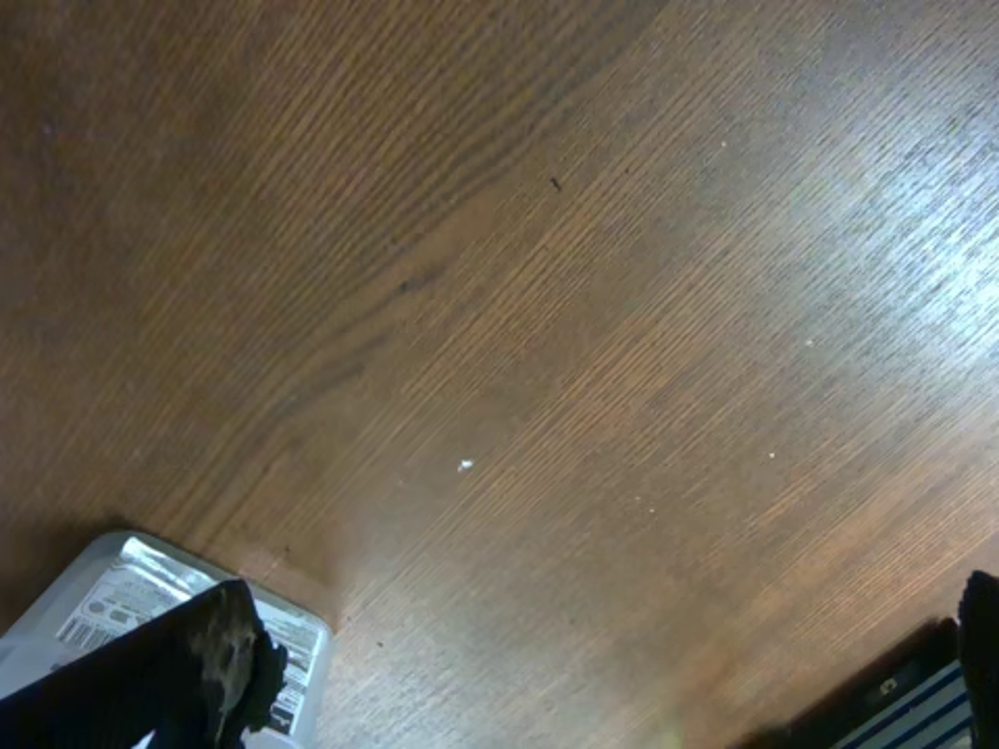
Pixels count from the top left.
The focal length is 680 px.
The approach depth from the fingertips to the grey label seen at (123, 600) is about 12.4 centimetres.
Lining my fingers up with the grey label seen at (123, 600) takes a sideways move of 17.8 centimetres to the left.
